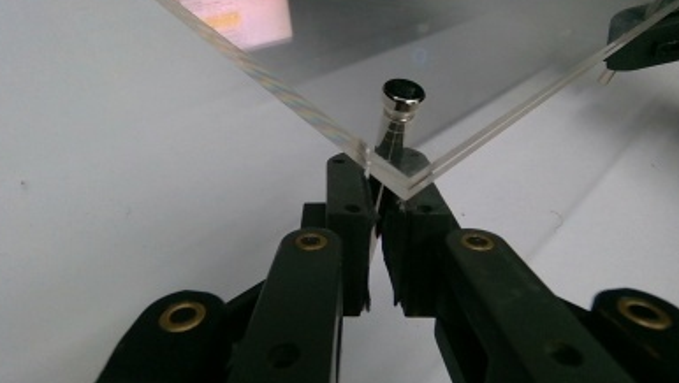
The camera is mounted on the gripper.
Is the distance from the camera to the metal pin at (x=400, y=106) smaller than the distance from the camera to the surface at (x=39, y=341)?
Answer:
Yes
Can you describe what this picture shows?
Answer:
A black gripper's jaws are around a shiny silver metal piece with a rounded end, next to the corner of a clear plastic panel, over a pale surface.
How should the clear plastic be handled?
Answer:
Gently, to avoid scratching it.
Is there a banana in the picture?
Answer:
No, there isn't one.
